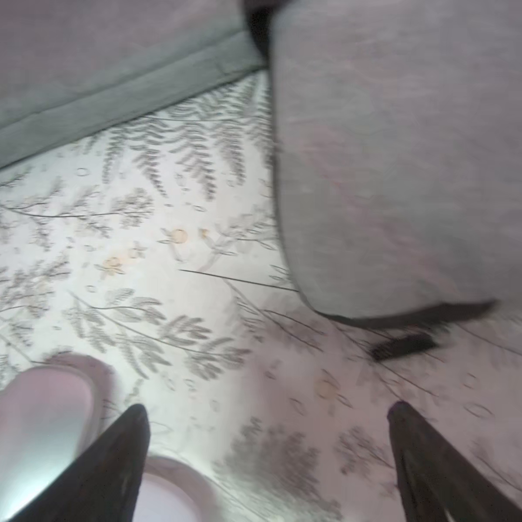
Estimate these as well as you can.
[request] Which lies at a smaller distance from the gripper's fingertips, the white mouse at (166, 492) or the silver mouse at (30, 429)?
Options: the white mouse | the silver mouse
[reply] the white mouse
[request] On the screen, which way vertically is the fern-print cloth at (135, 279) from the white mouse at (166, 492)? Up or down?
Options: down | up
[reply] up
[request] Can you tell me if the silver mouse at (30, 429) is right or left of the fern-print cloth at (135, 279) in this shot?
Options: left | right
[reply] left
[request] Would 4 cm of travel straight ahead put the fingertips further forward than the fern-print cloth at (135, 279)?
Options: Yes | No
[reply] No
